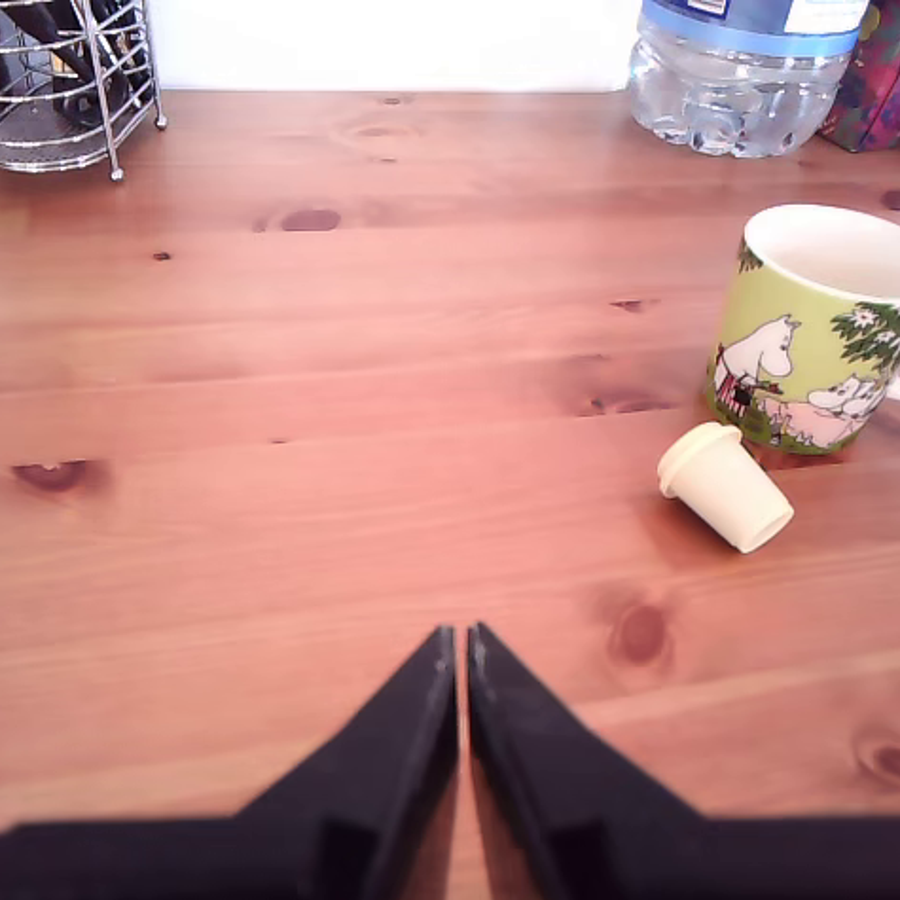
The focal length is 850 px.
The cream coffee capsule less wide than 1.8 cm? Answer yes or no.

no

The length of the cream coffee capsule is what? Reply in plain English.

The estimated length of the cream coffee capsule is 4.9 cm.

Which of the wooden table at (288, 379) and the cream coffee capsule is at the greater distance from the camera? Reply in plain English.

For the wooden table versus the cream coffee capsule, the deeper object is the wooden table.

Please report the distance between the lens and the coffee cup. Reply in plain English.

From the viewpoint of this photo, the coffee cup is 32.8 cm away.

